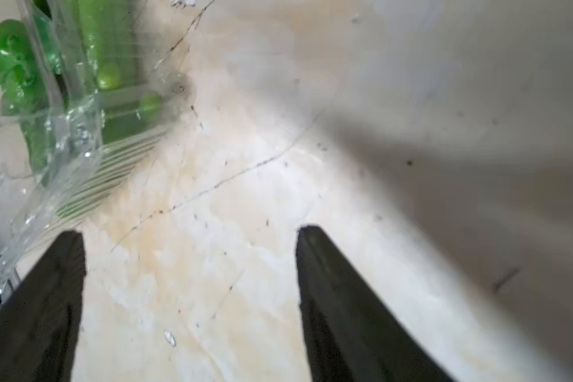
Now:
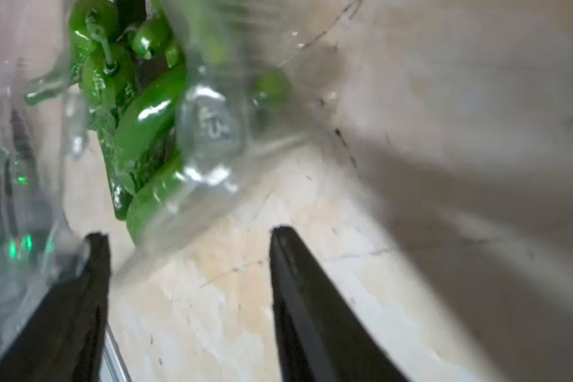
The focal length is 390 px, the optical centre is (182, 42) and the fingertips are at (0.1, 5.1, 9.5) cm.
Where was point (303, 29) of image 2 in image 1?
[169, 38]
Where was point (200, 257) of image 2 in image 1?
[110, 225]
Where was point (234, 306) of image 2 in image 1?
[135, 257]
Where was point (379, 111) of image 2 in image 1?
[213, 89]
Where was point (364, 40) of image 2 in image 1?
[203, 43]
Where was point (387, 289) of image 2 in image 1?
[223, 209]
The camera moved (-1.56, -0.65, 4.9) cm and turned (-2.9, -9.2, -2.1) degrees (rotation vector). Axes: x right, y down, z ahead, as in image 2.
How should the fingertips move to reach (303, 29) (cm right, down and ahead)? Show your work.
In image 1: (169, 38)
Lens distortion: small
Corrected for the turn = (169, 38) rotated by (2.9, 9.2, 2.1) degrees = (232, 19)
Disparity in x = 232 - 303 = -71 px
Pixels from centre = 232 - 182 = 50 px
Depth = (focal length × move right - pixels from centre × move ahead) / disparity = (390 × (-1.56) - 50 × 4.9) / (-71) = (-608.4 - 245) / (-71) = -853.4 / (-71) = 12.0 cm
Right of the camera = (x - centre x) × depth / focal length = (303 - 182) × 12.0 / 390 = 3.7 cm
Down from the camera = (y - centre y) × depth / focal length = (29 - 42) × 12.0 / 390 = -0.4 cm
From the fingertips = (right, down, depth) - fingertips = (3.7, -0.4, 12.0) - (0.1, 5.1, 9.5) = (3.6, -5.5, 2.5) cm
Would the fingertips close on that exact spot? no
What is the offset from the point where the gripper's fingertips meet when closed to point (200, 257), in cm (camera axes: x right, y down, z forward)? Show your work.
In image 1: (110, 225)
Lens distortion: small
Corrected for the turn = (110, 225) rotated by (2.9, 9.2, 2.1) degrees = (168, 197)
Disparity in y = 197 - 257 = -60 px
Pixels from centre = 197 - 42 = 155 px
Depth = (focal length × move down - pixels from centre × move ahead) / disparity = (390 × (-0.65) - 155 × 4.9) / (-60) = (-253.5 - 759.5) / (-60) = -1013 / (-60) = 16.9 cm
Right of the camera ≈ 0.8 cm
Down from the camera ≈ 8.7 cm
From the fingertips = (right, down, depth) - fingertips = (0.8, 8.7, 16.9) - (0.1, 5.1, 9.5) = (0.7, 3.6, 7.4) cm
Would the fingertips close on that exact spot? no
